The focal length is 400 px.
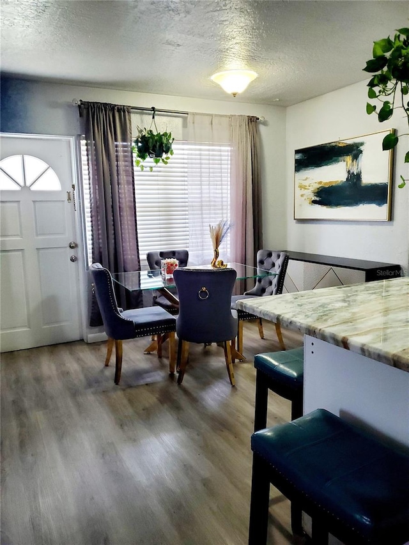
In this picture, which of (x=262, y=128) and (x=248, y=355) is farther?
(x=262, y=128)

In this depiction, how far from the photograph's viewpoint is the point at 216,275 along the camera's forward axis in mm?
2922

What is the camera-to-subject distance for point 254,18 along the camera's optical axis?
2.61m

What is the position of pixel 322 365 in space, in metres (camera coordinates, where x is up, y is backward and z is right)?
(-0.33, -1.42, 0.42)

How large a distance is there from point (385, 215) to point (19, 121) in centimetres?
362

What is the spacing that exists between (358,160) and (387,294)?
2.97 metres

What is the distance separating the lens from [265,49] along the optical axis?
10.3 ft

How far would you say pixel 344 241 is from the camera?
4.46 metres

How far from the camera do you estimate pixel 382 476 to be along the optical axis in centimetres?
102

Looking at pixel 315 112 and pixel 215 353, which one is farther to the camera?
pixel 315 112

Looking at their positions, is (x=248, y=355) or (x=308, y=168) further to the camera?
(x=308, y=168)

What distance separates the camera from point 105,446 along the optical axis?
7.75 ft

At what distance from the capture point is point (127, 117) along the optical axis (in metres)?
4.14

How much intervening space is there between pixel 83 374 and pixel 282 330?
2246mm

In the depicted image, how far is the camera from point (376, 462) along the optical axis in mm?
1065

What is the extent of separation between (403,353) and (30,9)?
2.72 m

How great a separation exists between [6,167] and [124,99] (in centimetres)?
138

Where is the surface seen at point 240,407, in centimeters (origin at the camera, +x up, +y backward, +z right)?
(-94, -278, 25)

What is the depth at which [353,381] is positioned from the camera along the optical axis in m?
1.30

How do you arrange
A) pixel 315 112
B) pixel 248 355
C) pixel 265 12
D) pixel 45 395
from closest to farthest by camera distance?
pixel 265 12
pixel 45 395
pixel 248 355
pixel 315 112

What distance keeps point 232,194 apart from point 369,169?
1542 millimetres

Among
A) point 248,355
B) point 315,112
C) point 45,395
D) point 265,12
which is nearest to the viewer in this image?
point 265,12

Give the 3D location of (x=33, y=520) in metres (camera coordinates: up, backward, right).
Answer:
(-1.11, -1.80, -0.77)
